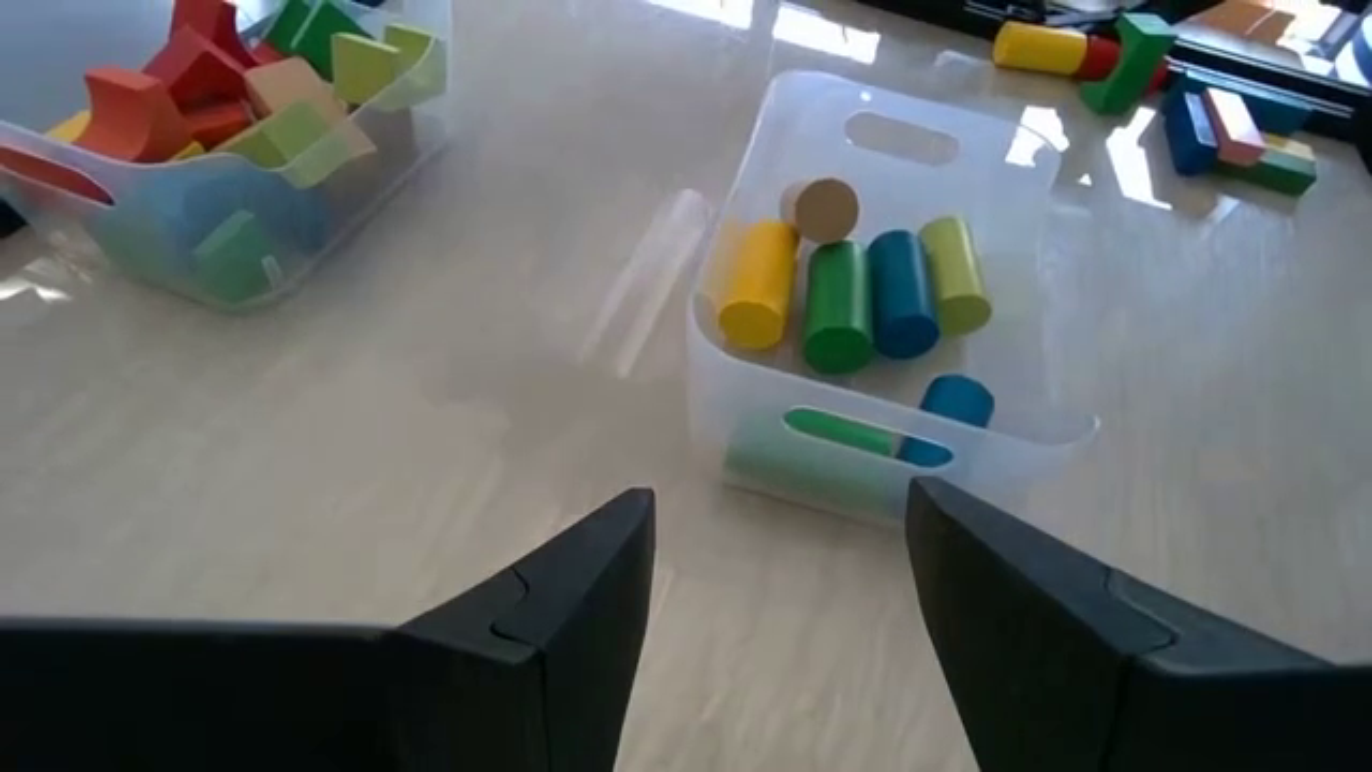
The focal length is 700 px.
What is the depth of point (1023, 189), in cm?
34.8
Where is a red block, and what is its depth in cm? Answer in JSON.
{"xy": [198, 71], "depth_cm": 32.0}
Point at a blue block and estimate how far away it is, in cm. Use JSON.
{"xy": [1192, 142], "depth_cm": 46.8}
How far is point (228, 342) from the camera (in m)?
0.293
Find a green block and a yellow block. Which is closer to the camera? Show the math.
Green block: pixel (236, 256), depth ≈ 28.5 cm
Yellow block: pixel (1040, 50), depth ≈ 52.9 cm
Comparison: 28.5 < 52.9
Closer to the camera: green block
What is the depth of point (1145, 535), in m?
0.293
